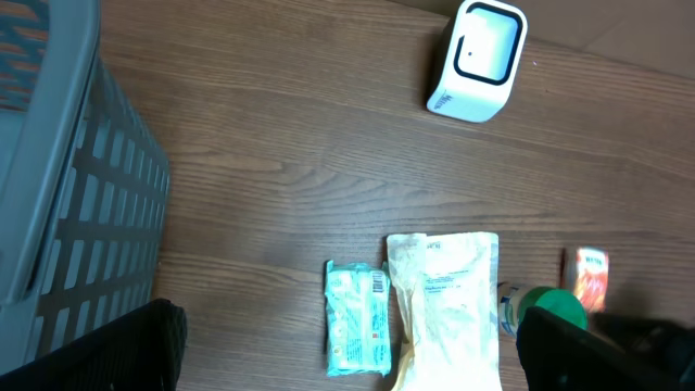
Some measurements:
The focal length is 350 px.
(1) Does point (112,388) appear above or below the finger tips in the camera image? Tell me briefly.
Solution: Point (112,388) appears below the finger tips in the camera image.
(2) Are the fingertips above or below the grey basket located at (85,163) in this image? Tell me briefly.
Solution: The fingertips appear below the grey basket located at (85,163) in the image.
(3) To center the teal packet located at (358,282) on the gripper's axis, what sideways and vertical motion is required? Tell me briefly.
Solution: Move the gripper 1.1 centimetres right and 19.4 centimetres down.
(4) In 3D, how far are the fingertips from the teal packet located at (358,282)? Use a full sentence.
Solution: The distance separating the teal packet from the fingertips is 31.4 centimetres.
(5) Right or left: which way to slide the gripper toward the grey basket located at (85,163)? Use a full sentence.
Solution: With the gripper as reference, the grey basket sits to the left.
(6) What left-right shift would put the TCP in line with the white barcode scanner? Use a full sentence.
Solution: With respect to the gripper tips, the lateral displacement of the white barcode scanner is 15.9 centimetres right.
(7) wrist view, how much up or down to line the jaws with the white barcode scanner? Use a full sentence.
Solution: In the wrist view, the vertical jog that puts the tool tip in line with the white barcode scanner is 6.0 centimetres up.
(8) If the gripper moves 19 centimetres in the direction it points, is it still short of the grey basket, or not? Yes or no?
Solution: no
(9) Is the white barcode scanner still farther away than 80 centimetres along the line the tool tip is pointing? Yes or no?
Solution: no
